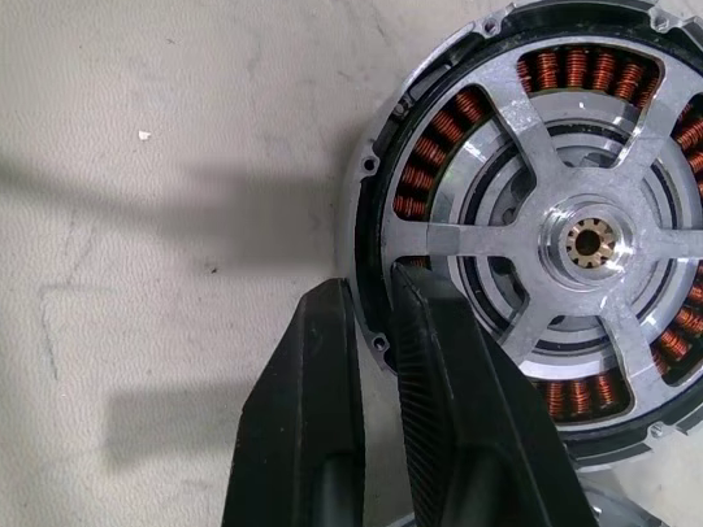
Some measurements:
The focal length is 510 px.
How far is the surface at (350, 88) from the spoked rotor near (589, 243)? 6.7 centimetres
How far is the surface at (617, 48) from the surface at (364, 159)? 5.5 centimetres
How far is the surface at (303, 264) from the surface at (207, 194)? 2.8 centimetres
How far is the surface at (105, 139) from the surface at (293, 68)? 4.7 centimetres
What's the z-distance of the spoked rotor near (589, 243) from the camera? 10.4 centimetres
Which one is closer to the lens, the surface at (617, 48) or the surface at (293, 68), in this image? the surface at (617, 48)
